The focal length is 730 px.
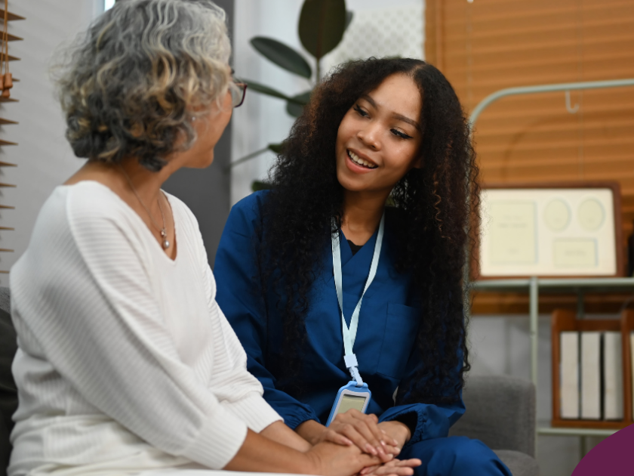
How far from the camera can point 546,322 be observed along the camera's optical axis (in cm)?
305

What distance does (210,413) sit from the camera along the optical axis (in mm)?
964

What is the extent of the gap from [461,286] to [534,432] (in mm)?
609

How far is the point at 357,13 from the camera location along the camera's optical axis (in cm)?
346

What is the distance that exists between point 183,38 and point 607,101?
249 centimetres

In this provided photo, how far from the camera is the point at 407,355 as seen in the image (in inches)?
62.8

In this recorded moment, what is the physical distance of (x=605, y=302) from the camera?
2964 millimetres

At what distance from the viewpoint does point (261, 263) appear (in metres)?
1.56

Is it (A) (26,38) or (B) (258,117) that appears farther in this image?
(B) (258,117)

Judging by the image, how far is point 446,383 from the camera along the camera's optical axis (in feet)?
5.07

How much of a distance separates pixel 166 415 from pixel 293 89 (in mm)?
2780

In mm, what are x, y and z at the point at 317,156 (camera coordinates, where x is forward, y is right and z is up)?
(1687, 2, 186)

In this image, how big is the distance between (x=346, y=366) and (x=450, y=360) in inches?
9.1

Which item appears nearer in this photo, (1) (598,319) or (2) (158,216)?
(2) (158,216)

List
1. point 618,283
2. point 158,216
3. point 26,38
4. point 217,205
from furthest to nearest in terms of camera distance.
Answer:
point 217,205
point 618,283
point 26,38
point 158,216

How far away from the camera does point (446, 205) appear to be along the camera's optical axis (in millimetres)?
1630

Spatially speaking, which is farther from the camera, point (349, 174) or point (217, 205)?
point (217, 205)

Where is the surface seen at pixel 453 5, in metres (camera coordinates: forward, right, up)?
(3.29, 0.62, 1.05)

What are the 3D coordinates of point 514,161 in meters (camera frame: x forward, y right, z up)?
(3.14, 0.86, 0.33)

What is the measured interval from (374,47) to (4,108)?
1.90 m

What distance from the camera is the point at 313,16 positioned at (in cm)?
290

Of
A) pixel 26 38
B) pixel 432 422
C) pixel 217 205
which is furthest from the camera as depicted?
pixel 217 205

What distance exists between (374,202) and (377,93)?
245mm
